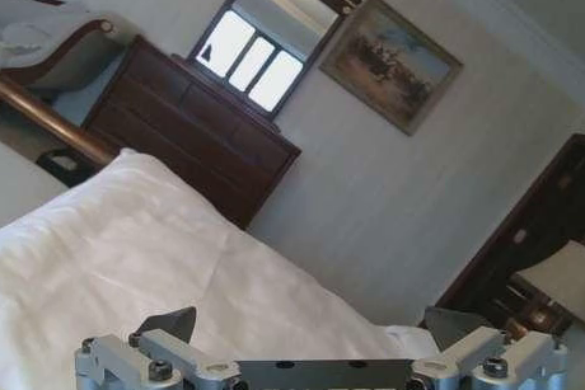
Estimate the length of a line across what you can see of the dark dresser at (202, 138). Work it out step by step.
Physical size ≈ 114.2 cm
Edges: (111, 80), (276, 185)
Size in pixels = √((276 - 111)² + (185 - 80)²) = 196 px
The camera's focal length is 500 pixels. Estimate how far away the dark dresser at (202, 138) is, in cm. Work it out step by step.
Depth = focal length · physical size / size in pixels = 500 · 114.2 / 196 = 291.3 cm
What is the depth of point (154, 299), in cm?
78.3
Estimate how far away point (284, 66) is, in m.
3.372
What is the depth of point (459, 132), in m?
3.549
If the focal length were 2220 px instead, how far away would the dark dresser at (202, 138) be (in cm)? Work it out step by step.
Depth = focal length · physical size / size in pixels = 2220 · 114.2 / 196 = 1293.5 cm
